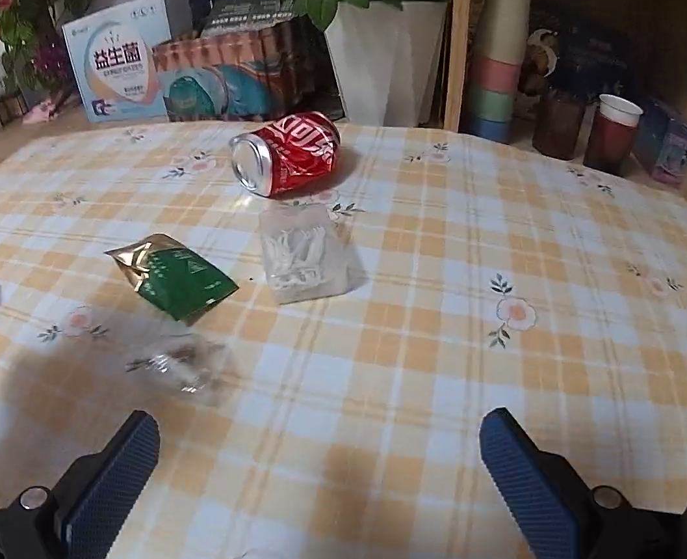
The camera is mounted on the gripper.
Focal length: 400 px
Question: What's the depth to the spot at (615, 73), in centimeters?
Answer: Around 54.1 cm.

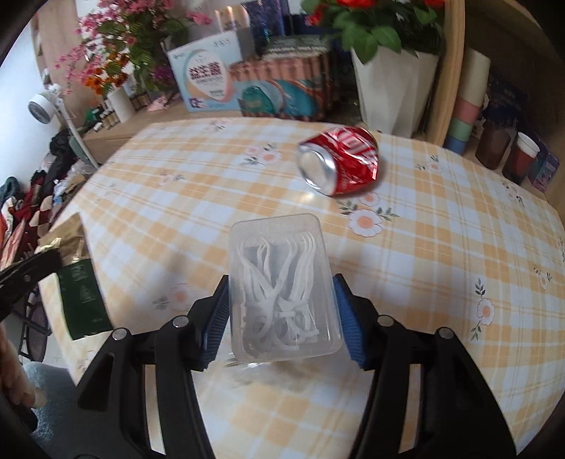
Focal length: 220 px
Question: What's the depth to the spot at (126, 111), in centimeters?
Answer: Around 79.1 cm.

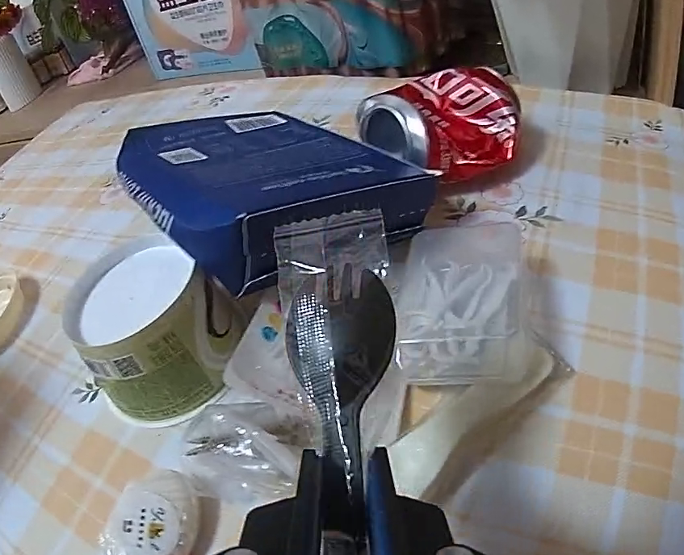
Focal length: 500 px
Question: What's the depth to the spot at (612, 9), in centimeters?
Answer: Around 35.1 cm.

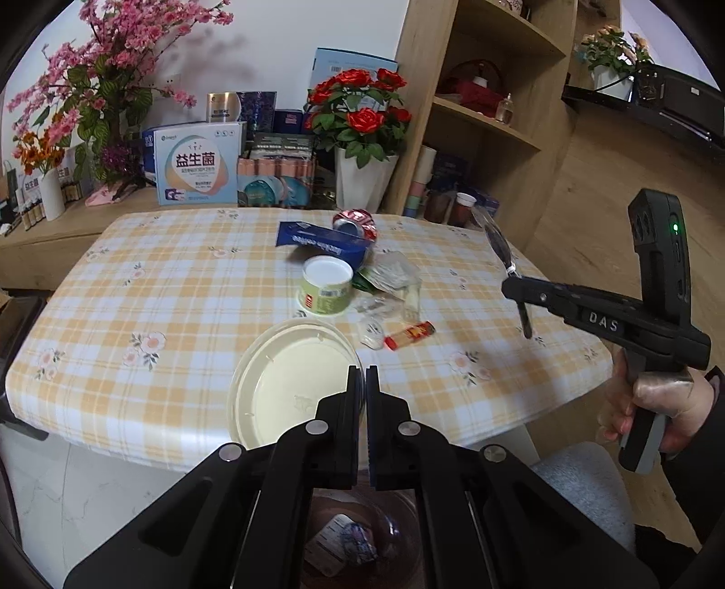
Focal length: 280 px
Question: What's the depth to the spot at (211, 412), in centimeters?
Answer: Around 24.9 cm.

